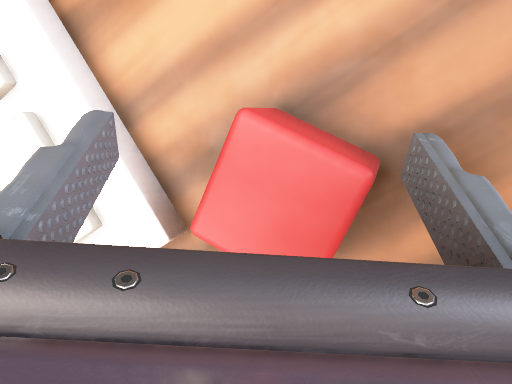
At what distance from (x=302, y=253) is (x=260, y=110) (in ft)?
0.20

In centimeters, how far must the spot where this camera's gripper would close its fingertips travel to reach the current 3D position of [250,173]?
1.3

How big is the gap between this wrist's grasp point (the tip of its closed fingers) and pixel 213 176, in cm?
2.6

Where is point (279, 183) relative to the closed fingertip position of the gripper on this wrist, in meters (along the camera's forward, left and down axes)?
(0.003, -0.006, 0.015)

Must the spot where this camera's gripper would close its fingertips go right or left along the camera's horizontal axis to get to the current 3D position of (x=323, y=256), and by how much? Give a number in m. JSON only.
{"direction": "right", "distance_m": 0.024}

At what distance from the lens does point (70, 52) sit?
0.759ft

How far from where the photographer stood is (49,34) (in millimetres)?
224

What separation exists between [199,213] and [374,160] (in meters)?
0.08

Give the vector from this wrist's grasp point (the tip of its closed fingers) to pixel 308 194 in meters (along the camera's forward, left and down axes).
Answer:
(0.000, -0.017, 0.019)

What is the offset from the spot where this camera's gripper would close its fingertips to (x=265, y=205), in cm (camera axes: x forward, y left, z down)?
(0.6, -0.1, 2.3)

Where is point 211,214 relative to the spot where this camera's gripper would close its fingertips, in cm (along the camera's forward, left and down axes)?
(1.4, 2.1, 2.7)

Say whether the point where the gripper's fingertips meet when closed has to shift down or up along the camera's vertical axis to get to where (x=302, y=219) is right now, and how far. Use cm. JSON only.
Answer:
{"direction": "down", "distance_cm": 2.9}

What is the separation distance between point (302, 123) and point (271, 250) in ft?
0.20

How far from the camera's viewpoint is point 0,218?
0.329 ft

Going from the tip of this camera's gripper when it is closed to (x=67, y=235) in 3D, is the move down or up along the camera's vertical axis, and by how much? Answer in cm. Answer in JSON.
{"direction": "down", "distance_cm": 3.0}

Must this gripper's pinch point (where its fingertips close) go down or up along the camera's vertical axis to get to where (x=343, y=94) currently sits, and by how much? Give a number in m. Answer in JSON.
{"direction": "up", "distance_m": 0.028}

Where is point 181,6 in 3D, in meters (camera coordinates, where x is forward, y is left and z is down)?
(0.217, 0.038, -0.095)

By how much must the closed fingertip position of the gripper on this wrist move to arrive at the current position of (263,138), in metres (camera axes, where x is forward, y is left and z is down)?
(0.001, 0.000, -0.003)

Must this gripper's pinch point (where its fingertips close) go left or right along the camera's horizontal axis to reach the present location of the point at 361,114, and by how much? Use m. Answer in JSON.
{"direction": "right", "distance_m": 0.047}

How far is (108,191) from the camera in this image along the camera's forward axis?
0.23m
